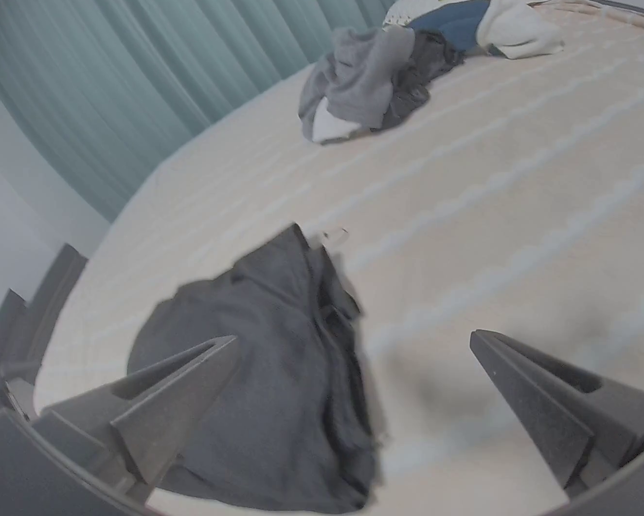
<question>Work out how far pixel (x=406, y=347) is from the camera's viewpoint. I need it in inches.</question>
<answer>6.4 inches</answer>
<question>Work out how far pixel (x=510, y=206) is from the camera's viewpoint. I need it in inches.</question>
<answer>6.6 inches</answer>
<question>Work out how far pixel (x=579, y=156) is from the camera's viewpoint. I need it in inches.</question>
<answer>5.7 inches</answer>
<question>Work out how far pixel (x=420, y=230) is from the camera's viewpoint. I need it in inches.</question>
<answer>8.1 inches</answer>
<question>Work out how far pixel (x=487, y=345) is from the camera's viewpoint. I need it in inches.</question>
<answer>3.0 inches</answer>
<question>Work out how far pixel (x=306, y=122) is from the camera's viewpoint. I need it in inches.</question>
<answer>16.2 inches</answer>
